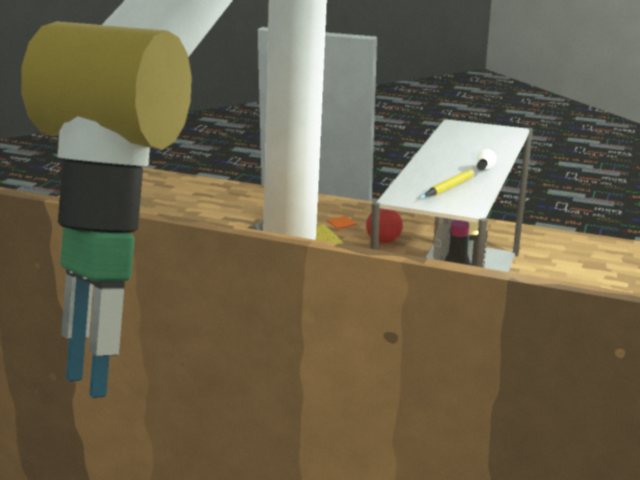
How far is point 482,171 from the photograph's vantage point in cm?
151.7

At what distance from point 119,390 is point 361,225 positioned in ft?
2.880

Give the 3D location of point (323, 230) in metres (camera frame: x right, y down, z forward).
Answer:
(0.008, -0.021, 1.886)

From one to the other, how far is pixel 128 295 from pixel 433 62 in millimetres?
4838

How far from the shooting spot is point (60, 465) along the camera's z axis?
134.9 centimetres

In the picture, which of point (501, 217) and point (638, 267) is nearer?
point (638, 267)

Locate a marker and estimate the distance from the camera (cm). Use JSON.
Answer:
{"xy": [449, 183], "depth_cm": 143.1}

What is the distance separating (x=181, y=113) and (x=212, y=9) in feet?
0.437

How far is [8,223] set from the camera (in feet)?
3.882

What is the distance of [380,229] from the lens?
1862mm

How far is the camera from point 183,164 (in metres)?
4.240

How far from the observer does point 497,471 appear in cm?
105.8

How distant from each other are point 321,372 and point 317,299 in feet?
0.340

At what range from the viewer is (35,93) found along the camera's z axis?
764mm

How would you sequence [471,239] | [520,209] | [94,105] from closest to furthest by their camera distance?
[94,105] < [471,239] < [520,209]

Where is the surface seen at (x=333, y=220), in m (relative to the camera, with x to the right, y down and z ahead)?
(0.031, -0.045, 2.005)

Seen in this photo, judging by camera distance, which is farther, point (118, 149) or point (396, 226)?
point (396, 226)

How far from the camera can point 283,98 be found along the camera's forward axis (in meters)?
1.218
